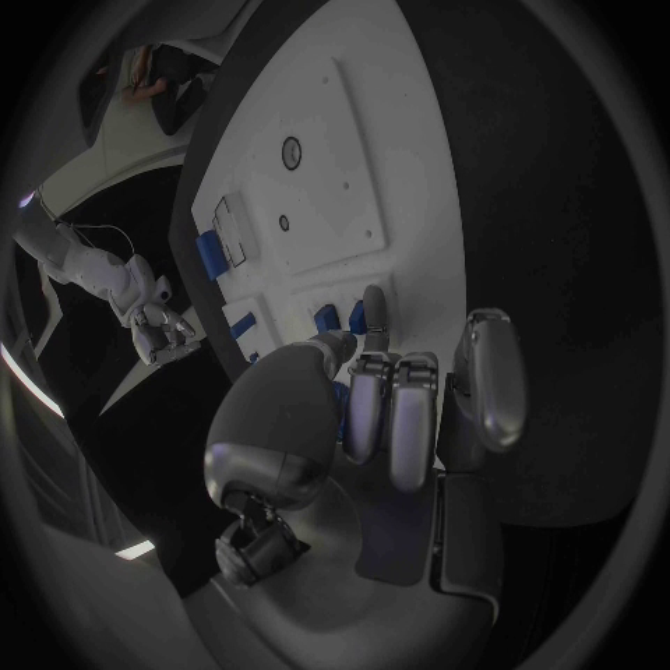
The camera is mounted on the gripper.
**What's farther from the viewpoint: the spot at pixel <450, 355> or the spot at pixel <457, 176>?**
spot at pixel <450, 355>

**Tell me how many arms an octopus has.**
An octopus has eight arms.

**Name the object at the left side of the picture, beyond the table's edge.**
a robot arm with a hand

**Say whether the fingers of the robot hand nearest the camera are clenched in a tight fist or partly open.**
partly open

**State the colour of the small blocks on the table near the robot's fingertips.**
The small blocks are blue.

**What's the depth of the short blue peg at <330, 318> in this frame in metres? Just the number.**
0.172

**Which one is farther, camera-wise: the spot at pixel <184, 258> or the spot at pixel <369, 137>?**
spot at pixel <184, 258>

